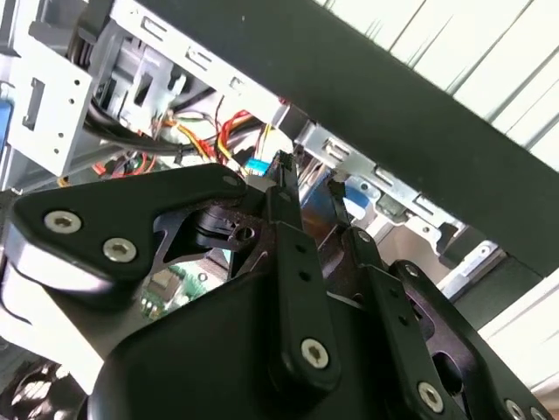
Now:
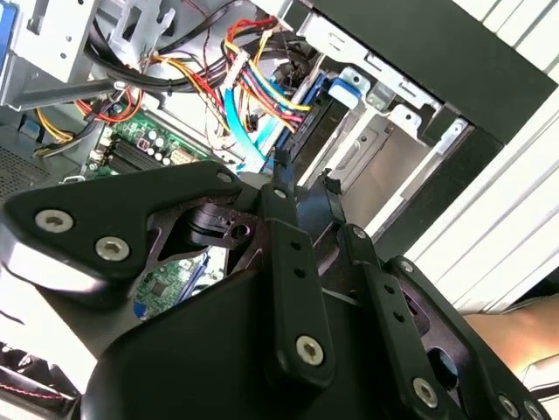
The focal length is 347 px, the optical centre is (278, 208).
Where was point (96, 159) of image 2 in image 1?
hidden
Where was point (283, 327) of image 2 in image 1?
on the gripper
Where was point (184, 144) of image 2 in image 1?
hidden
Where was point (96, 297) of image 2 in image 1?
on the gripper
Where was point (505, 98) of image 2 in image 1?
[545, 225]
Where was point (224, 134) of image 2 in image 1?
hidden
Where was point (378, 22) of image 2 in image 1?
[387, 136]
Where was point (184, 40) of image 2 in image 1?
[200, 97]
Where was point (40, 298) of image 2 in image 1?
on the gripper
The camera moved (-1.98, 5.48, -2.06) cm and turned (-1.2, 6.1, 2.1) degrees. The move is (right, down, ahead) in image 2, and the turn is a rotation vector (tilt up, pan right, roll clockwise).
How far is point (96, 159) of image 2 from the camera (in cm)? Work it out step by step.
In image 1: hidden, so can't triangulate
Depth by eye ≈ 35.2 cm
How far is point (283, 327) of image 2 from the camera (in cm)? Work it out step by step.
In image 1: it moves with the camera, so can't triangulate
Depth by eye ≈ 6.6 cm
